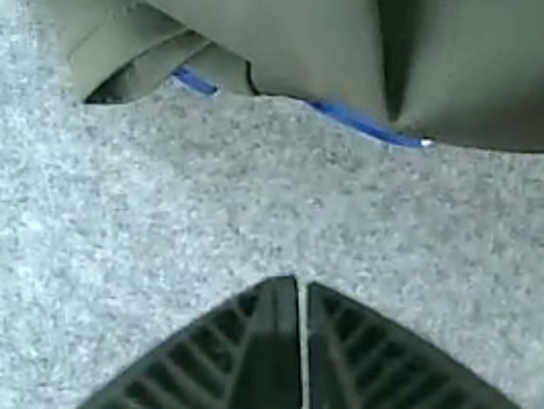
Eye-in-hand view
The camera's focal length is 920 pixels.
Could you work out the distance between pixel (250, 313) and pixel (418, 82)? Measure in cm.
around 6.7 centimetres
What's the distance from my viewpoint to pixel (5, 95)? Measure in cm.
around 29.4 centimetres
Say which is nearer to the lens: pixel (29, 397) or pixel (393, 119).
pixel (393, 119)
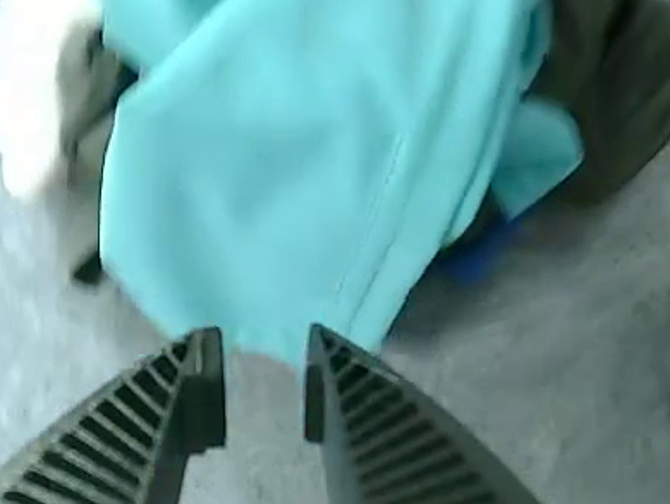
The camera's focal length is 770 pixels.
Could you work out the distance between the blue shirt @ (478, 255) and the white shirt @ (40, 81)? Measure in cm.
around 17.5 centimetres
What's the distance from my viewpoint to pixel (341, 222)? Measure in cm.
around 19.4 centimetres
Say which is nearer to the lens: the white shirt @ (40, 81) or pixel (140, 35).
pixel (140, 35)
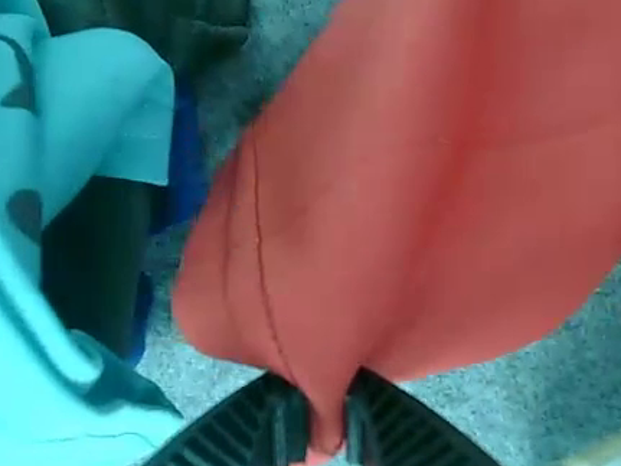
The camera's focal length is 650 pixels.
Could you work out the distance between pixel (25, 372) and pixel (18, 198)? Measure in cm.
around 2.9 centimetres
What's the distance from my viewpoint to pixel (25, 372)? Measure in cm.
around 10.0 centimetres
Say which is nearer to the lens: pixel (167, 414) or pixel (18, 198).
pixel (18, 198)
